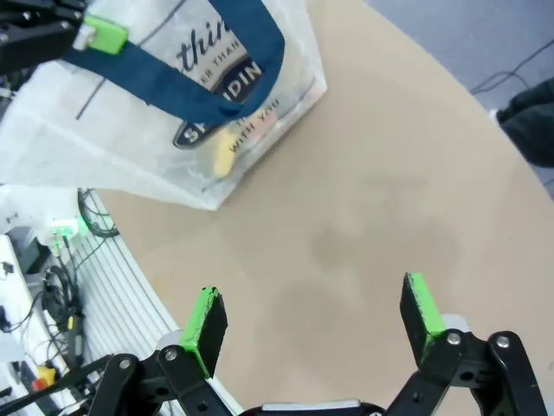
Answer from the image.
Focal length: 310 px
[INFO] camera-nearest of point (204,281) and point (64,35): Point (64,35)
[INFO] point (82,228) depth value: 65.9cm
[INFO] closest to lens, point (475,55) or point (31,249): Point (31,249)
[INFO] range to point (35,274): 67.8cm
